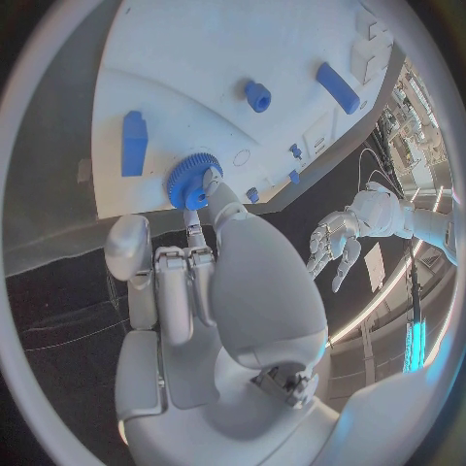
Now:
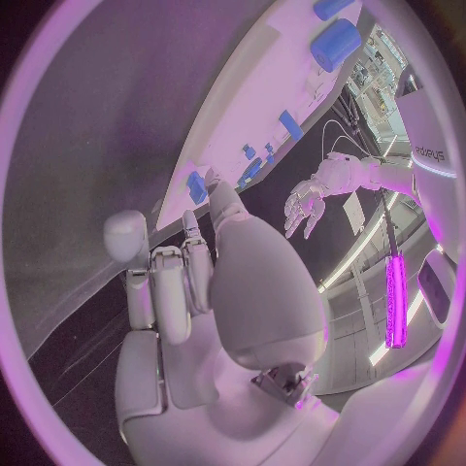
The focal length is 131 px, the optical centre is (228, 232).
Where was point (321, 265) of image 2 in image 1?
[331, 319]
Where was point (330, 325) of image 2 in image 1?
[328, 383]
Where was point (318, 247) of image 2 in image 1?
[332, 298]
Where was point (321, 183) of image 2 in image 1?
[359, 218]
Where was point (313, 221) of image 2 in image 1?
[345, 268]
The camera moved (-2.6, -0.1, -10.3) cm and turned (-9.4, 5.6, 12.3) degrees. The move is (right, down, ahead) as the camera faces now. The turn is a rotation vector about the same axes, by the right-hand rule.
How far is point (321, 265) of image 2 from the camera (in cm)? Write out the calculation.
In image 1: (331, 319)
Lens distortion: too large to triangulate
Depth by eye ≈ 104.1 cm
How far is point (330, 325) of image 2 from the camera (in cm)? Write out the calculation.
In image 1: (328, 383)
Lens distortion: too large to triangulate
Depth by eye ≈ 186.4 cm
